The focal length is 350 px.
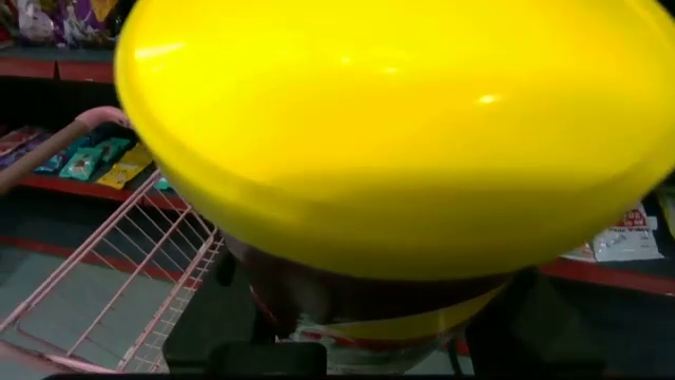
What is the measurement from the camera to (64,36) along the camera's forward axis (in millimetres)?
803

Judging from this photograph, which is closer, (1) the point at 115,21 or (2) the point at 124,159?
(1) the point at 115,21

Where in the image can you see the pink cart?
(116, 280)

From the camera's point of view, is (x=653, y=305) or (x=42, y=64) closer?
(x=42, y=64)

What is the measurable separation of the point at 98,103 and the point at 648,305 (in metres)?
1.966

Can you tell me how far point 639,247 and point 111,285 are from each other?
67.69 inches

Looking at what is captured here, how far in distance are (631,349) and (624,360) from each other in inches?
1.76

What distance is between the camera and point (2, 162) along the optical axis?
3.858 feet

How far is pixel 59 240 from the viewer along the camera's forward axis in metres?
1.452

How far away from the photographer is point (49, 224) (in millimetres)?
1507

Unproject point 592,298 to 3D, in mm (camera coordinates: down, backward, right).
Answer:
(327, -1141, 834)

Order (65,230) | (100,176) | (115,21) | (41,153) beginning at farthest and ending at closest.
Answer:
(65,230) → (100,176) → (115,21) → (41,153)

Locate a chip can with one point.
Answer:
(390, 126)

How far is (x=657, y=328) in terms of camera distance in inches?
42.45

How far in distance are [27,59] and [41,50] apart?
0.051 meters

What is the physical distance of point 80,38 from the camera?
2.575ft

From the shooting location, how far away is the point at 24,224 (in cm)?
152.2

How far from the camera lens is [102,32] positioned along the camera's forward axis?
2.489 feet

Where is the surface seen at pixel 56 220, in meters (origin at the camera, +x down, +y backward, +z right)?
(0.093, -1.514, -1.253)
